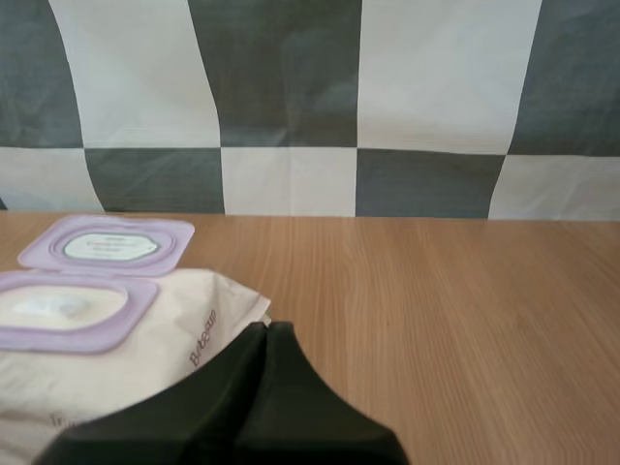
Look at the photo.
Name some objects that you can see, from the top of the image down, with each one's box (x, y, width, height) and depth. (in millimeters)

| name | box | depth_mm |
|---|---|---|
| checkered fabric | [0, 0, 620, 220] | 373 |
| white wet wipes pack | [0, 268, 270, 197] | 189 |

